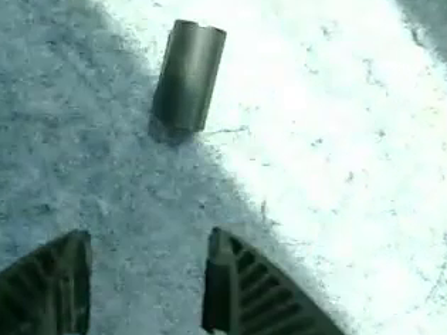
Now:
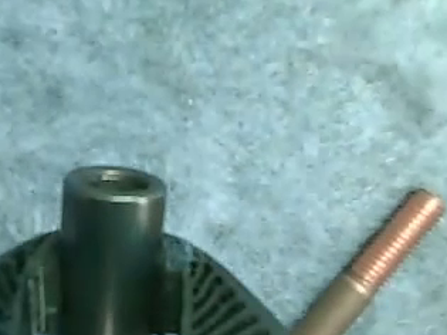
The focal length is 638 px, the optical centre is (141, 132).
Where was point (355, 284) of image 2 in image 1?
out of view
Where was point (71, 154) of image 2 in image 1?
hidden
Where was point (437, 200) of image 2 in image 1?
out of view
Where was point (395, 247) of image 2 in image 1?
out of view
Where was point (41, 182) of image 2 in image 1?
out of view
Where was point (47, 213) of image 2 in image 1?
out of view
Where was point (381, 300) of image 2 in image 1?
out of view
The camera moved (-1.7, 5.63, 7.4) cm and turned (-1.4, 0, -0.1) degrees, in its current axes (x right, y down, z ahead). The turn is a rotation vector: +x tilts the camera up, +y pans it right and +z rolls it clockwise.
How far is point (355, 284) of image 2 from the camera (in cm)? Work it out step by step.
Match in image 1: out of view, so can't triangulate
Depth by eye ≈ 15.8 cm
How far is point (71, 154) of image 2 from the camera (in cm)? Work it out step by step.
Match in image 1: hidden, so can't triangulate
Depth by eye ≈ 15.5 cm
